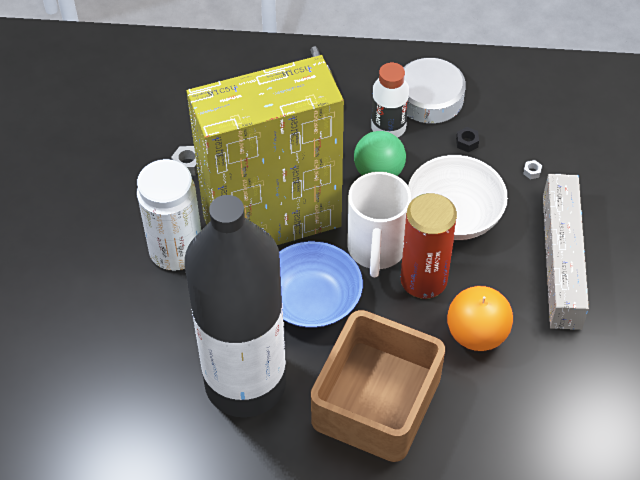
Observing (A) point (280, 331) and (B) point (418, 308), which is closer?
(A) point (280, 331)

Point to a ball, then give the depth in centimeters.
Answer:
(379, 154), 144.1 centimeters

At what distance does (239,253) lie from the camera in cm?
110.1

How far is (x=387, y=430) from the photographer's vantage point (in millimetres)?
1235

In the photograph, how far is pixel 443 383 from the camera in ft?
4.373

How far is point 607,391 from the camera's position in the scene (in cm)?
132.7

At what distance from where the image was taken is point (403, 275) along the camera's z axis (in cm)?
138.1

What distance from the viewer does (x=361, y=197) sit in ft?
4.606

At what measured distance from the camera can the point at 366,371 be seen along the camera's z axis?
4.390 feet

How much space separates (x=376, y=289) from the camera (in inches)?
55.19

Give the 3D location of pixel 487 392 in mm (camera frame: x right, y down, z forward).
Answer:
(179, 163, 1327)

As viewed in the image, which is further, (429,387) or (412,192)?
(412,192)

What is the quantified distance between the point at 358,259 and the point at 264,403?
21.5cm

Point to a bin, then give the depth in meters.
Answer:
[377, 385], 1.328 meters

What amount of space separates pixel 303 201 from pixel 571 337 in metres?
0.331

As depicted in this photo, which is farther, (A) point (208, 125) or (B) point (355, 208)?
(B) point (355, 208)

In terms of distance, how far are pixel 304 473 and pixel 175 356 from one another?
0.647ft

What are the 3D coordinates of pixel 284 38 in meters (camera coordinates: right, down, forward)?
(-0.046, -0.263, 1.625)

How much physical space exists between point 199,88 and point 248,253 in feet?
0.815
